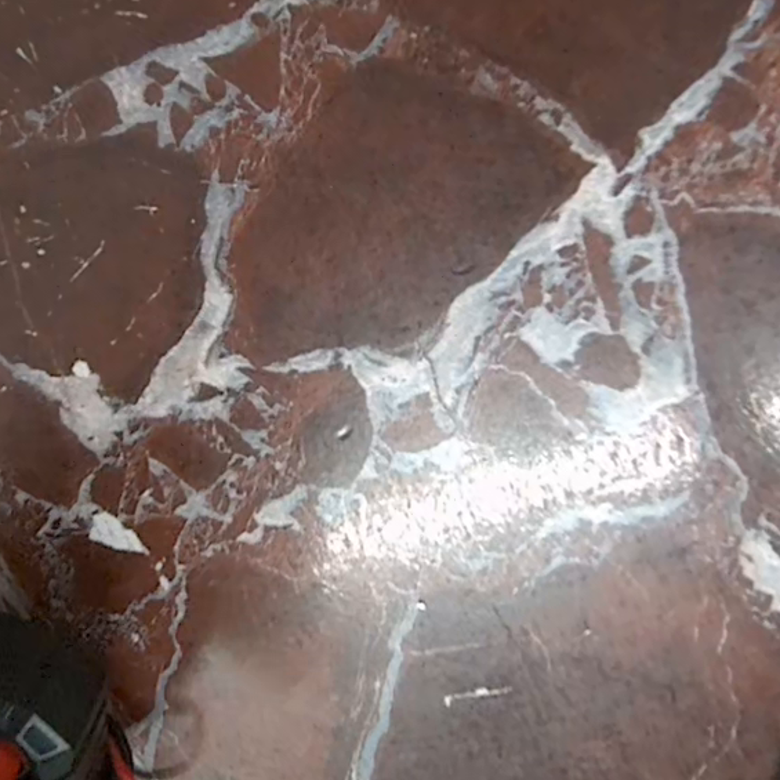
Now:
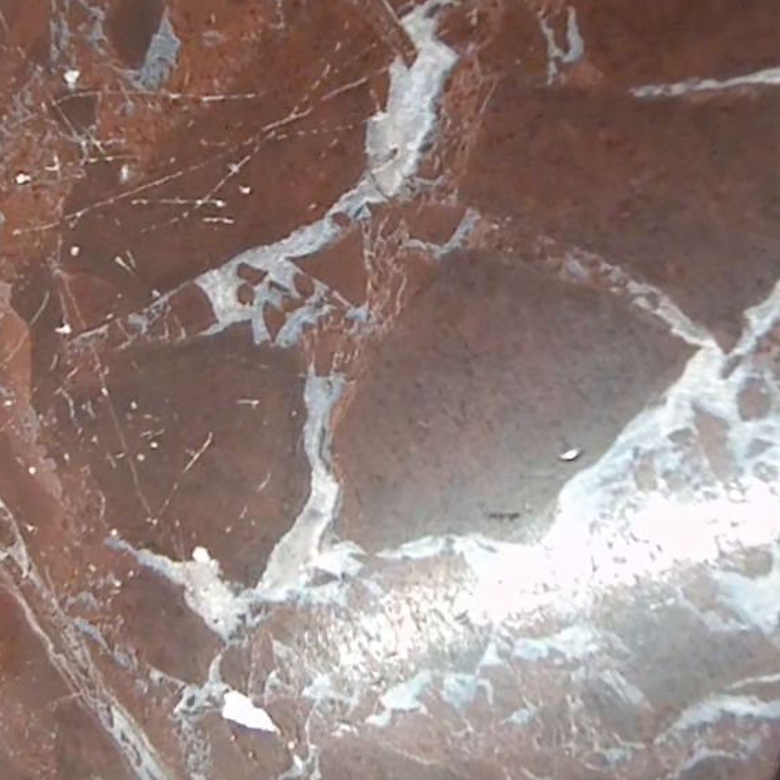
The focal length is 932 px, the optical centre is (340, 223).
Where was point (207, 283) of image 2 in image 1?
[114, 81]
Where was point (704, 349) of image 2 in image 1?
[599, 167]
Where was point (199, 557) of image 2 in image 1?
[79, 371]
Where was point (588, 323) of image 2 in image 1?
[493, 137]
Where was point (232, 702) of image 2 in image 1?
[101, 523]
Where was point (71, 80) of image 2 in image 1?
out of view
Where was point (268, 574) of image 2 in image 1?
[151, 389]
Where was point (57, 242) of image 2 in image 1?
out of view
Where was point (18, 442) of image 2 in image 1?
out of view
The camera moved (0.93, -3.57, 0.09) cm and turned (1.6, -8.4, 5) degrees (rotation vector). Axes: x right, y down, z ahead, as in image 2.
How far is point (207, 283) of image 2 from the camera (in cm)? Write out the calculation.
Match in image 1: (114, 81)
Lens distortion: small, but non-square pixels can throw off triangulation
Estimated depth ≈ 22.7 cm
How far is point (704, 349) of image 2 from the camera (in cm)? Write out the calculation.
Match in image 1: (599, 167)
Lens distortion: small, but non-square pixels can throw off triangulation
Estimated depth ≈ 18.7 cm
